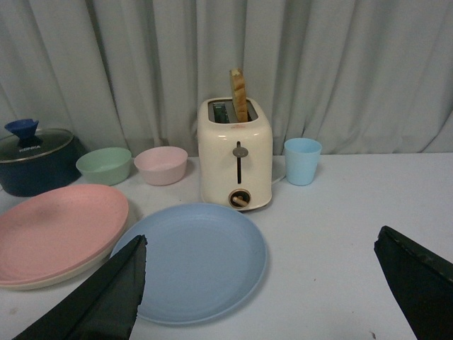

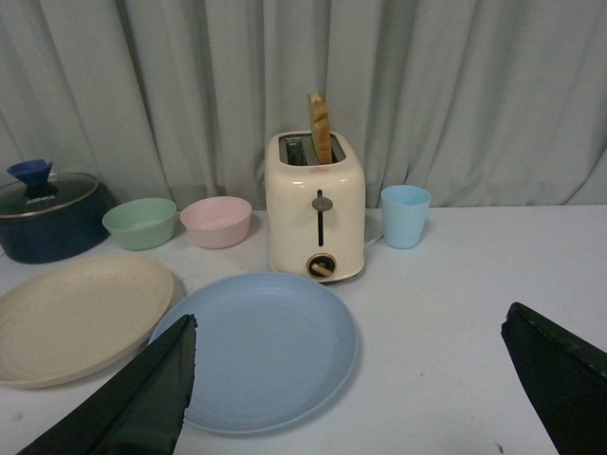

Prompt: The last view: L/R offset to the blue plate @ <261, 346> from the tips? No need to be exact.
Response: 6 cm to the left, approximately.

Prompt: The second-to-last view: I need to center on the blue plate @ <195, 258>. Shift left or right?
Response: The blue plate @ <195, 258>? left.

